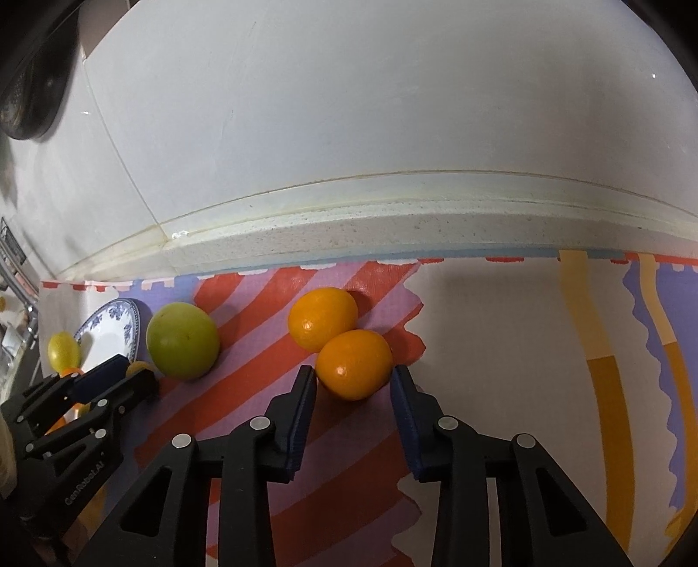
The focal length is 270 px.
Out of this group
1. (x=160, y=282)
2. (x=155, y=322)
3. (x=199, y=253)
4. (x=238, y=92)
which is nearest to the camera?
(x=238, y=92)

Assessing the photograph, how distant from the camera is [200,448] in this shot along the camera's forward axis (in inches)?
2.62

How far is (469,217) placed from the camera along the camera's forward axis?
0.451ft

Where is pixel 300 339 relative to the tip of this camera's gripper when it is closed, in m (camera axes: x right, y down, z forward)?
(-0.028, -0.017, 0.004)

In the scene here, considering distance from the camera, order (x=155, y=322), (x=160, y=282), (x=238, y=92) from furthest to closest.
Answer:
(x=160, y=282) → (x=155, y=322) → (x=238, y=92)

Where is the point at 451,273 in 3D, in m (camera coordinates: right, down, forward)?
(0.059, -0.016, 0.152)

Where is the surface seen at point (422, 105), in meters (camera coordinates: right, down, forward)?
(0.035, -0.098, 0.106)

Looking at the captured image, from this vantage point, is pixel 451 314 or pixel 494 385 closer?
pixel 494 385

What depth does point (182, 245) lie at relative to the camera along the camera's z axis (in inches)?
7.28

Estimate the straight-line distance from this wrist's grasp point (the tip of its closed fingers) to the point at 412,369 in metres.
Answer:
0.029

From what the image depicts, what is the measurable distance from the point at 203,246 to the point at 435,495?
8.55 inches

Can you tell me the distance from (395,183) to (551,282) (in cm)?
11.3

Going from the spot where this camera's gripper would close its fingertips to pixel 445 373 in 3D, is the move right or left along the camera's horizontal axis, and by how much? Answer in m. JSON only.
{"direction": "right", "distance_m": 0.044}

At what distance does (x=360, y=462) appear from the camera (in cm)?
10.4

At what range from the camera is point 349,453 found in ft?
0.354

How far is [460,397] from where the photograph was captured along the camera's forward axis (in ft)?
0.375

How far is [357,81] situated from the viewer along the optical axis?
0.329ft

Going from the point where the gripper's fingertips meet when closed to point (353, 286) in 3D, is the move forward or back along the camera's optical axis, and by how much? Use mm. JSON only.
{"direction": "forward", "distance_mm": 34}

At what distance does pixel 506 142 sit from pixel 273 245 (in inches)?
6.31

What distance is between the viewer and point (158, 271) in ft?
0.695

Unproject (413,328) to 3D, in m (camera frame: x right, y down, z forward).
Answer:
(0.033, 0.015, 0.143)

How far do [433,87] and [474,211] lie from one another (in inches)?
2.86

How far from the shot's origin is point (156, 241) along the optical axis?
0.199 metres

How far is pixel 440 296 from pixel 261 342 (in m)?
0.111

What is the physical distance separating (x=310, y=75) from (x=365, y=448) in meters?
0.182

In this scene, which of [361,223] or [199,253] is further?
[199,253]

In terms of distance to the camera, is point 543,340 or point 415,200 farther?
point 415,200
